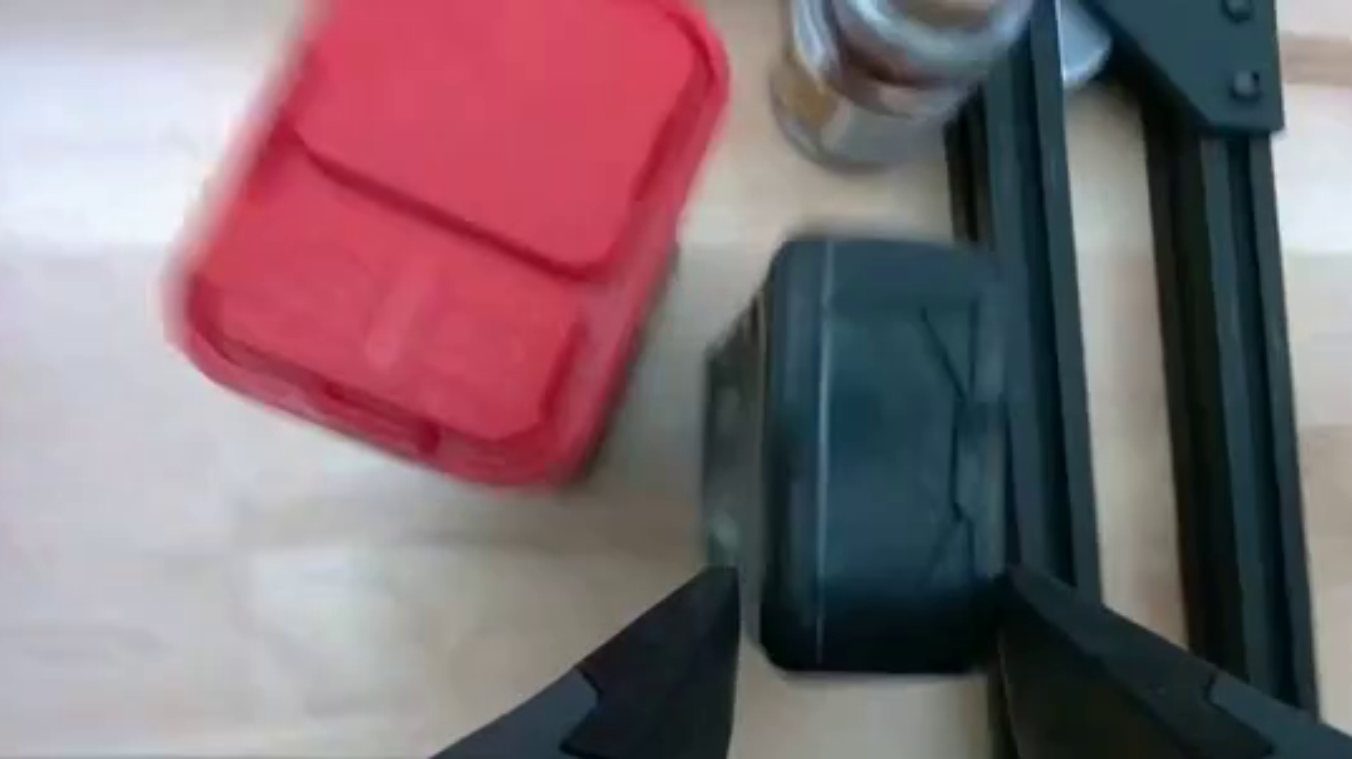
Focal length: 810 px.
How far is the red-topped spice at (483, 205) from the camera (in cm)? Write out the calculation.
Physical size ≈ 4.8 cm
Opposite edges: (249, 119), (662, 272)
Size in the image = sqrt((662 - 249)^2 + (272 - 119)^2) = 440 px
Depth = focal length * physical size / size in the image = 810 * 4.8 / 440 = 8.8 cm
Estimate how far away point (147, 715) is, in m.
0.152
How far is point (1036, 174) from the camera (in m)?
0.180
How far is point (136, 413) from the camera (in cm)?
15.5
